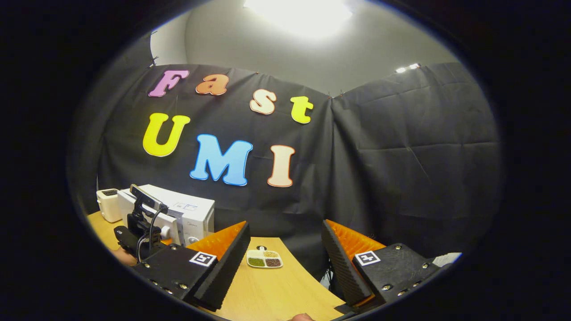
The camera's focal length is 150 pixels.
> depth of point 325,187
96.2 cm.
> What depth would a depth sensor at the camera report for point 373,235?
61.3 cm.
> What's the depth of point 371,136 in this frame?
72.8 cm.
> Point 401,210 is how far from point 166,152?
132.7 cm.
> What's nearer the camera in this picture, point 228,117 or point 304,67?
Point 228,117.
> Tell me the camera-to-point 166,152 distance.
64.2 cm.
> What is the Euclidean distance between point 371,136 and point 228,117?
89.9 cm.
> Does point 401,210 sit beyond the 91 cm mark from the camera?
No.
